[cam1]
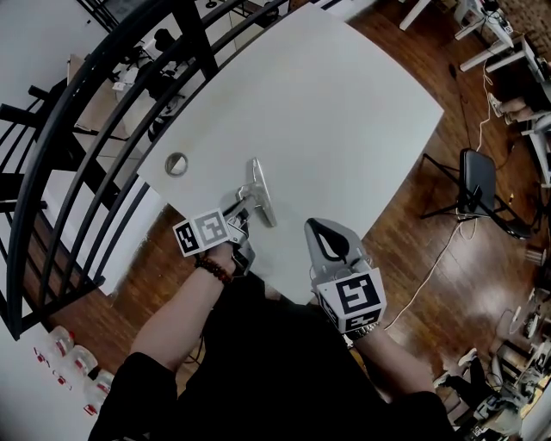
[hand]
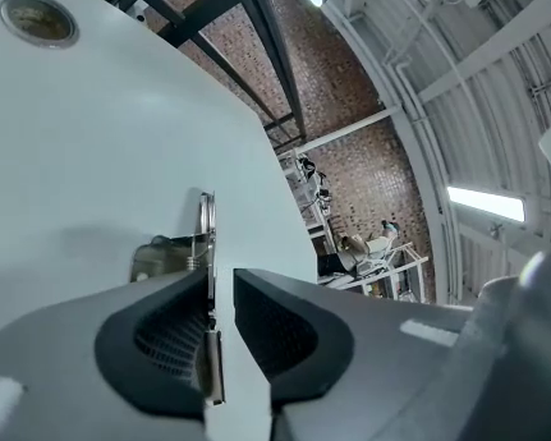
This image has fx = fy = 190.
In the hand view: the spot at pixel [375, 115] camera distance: 2.77 m
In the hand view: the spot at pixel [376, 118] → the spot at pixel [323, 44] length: 1.65 m
